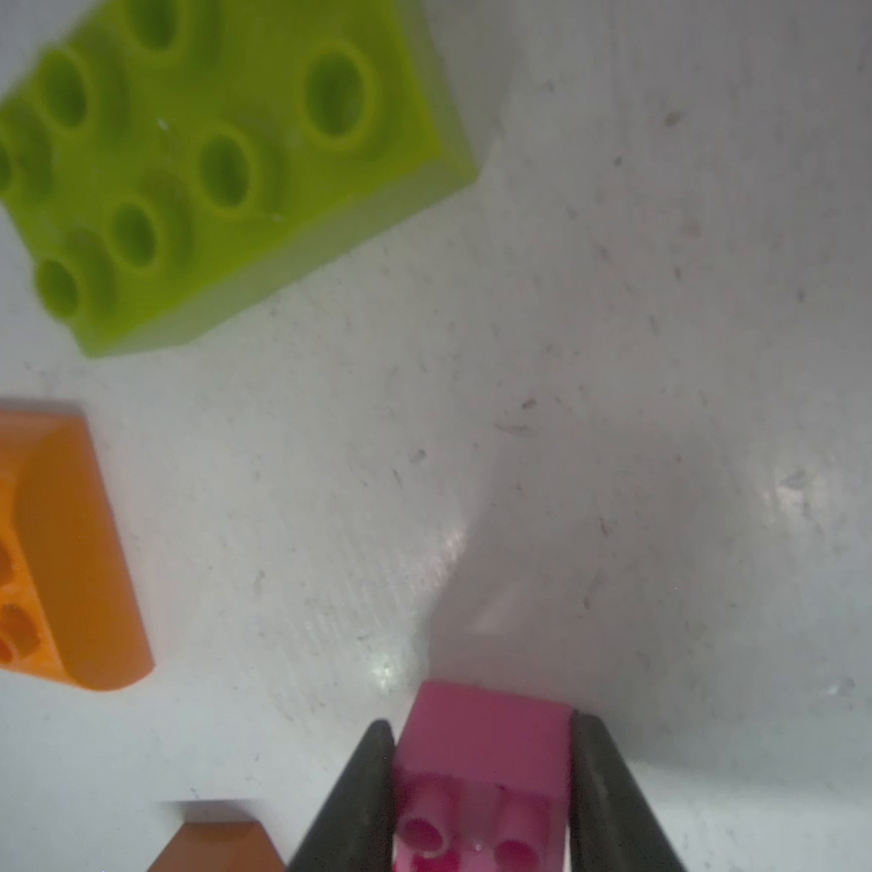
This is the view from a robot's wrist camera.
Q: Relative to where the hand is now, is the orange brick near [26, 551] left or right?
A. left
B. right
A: A
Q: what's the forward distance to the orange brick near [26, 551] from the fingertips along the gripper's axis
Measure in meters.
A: 0.014 meters.
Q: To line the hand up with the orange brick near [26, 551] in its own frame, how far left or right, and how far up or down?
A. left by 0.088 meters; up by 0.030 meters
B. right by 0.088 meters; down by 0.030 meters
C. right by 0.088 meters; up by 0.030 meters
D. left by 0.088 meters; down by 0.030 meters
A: A
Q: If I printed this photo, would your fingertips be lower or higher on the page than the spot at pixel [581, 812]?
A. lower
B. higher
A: B
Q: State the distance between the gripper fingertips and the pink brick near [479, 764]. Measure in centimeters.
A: 1.5 centimeters.
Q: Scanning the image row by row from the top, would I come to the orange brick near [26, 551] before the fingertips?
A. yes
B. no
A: A
